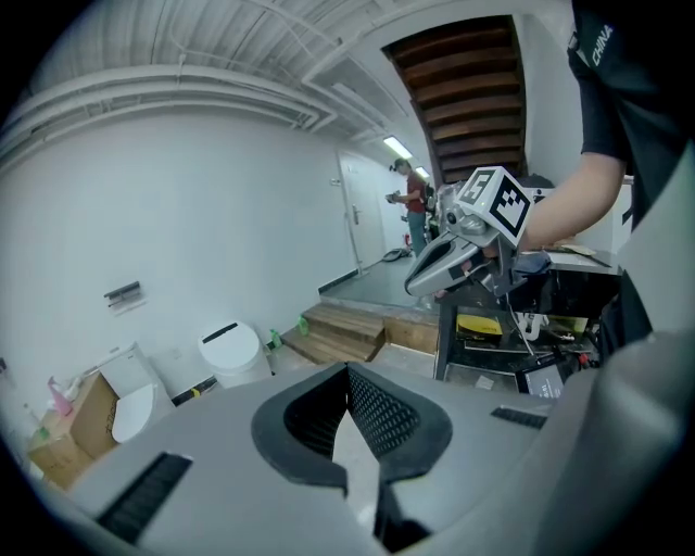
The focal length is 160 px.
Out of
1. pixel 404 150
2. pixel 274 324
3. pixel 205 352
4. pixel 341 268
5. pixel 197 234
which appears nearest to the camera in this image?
pixel 205 352

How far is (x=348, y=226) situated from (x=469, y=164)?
2.100m

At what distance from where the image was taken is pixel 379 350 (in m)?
1.377

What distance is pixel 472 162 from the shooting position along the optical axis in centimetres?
170.9

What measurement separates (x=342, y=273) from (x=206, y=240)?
181.1cm

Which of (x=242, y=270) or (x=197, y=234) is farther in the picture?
(x=242, y=270)

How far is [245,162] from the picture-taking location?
130.9 cm

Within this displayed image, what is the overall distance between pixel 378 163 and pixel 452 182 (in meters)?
1.900

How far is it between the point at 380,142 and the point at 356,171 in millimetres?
1238

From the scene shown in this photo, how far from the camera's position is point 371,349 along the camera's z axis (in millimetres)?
1297

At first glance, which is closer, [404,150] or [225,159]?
[225,159]

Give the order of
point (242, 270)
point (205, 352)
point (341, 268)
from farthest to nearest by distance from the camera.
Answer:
point (341, 268) → point (242, 270) → point (205, 352)

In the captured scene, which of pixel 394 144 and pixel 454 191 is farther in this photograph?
pixel 394 144

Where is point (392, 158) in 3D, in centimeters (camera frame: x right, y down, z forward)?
(124.0, -332.8, 380.9)

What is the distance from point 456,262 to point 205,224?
171.9cm

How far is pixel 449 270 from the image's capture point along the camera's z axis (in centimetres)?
18.9

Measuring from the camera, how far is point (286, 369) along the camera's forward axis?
1345 millimetres

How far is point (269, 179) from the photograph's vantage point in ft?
5.043

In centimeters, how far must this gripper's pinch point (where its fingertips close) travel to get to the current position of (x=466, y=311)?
119.9

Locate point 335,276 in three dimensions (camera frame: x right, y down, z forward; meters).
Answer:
(-0.180, -0.044, 2.407)

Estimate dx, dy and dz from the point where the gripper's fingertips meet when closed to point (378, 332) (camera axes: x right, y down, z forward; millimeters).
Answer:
(257, 403, 1234)

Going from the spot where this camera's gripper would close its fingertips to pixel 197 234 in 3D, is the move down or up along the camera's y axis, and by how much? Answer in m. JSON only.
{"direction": "up", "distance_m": 0.438}

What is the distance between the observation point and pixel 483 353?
0.661 metres

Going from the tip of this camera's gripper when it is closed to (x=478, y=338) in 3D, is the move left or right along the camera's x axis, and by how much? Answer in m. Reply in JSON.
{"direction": "right", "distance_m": 0.733}

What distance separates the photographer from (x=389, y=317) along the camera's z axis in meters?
1.383

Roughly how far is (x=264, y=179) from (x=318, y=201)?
0.780 m

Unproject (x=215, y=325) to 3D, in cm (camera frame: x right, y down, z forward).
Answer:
(-116.3, 40.7, 119.7)
